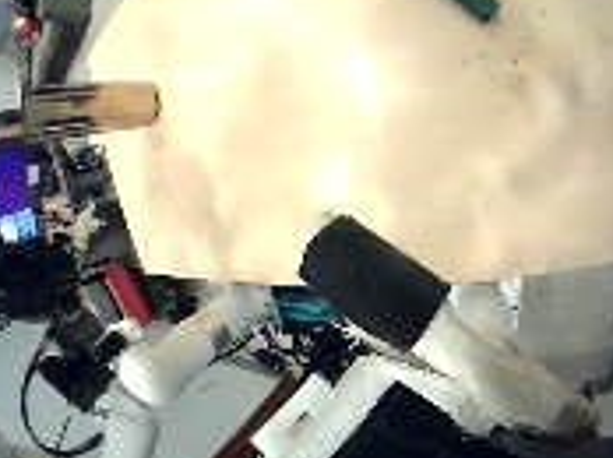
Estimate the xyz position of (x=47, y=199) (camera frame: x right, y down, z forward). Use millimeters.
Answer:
(-1751, -146, 1305)

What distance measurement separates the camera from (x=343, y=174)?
36.3cm

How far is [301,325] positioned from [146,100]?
0.599 metres

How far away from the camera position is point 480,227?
11.87 inches

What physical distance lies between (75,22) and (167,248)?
305.8 centimetres

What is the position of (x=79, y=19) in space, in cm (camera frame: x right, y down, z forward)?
(-230.9, -208.0, 157.4)

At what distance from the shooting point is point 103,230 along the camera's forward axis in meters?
2.179

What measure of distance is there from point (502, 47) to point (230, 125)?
1.350 ft

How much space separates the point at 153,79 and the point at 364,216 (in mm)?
538

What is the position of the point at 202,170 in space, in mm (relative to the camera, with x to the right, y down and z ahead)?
(-206, -113, 494)

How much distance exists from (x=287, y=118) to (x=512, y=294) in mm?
432

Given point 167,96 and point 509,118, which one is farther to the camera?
point 167,96

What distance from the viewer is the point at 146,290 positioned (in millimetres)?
1669

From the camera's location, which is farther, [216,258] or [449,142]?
[216,258]

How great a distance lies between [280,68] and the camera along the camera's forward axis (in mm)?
345

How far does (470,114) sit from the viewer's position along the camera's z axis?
0.858 feet

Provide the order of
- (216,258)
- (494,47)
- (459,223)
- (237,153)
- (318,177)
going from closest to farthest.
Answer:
(494,47) < (459,223) < (318,177) < (237,153) < (216,258)

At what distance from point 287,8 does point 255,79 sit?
119 mm

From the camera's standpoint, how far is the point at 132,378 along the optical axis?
0.349m

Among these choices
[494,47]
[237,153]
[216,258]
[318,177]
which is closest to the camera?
[494,47]

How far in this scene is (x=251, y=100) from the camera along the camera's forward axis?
386 mm

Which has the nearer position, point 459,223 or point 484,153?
point 484,153

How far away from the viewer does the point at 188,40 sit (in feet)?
1.307
